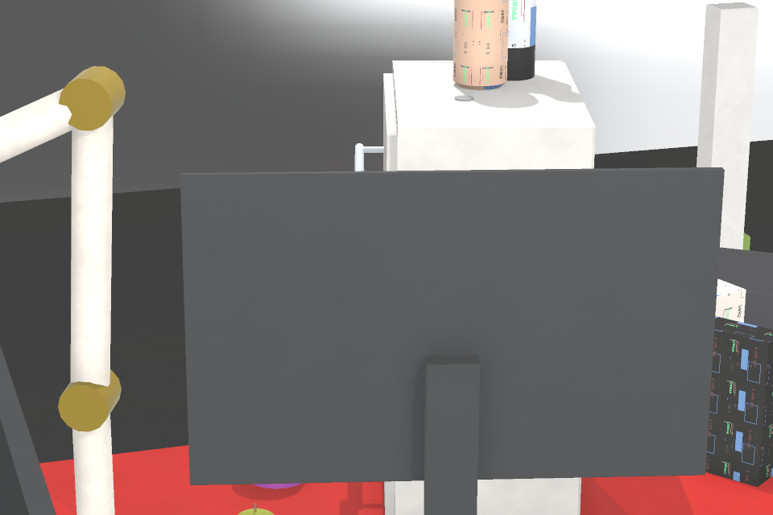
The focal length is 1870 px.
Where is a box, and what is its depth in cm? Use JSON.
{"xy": [741, 403], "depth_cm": 230.1}
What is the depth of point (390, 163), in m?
2.06
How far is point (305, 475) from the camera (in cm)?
200.5
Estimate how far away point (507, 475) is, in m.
2.02
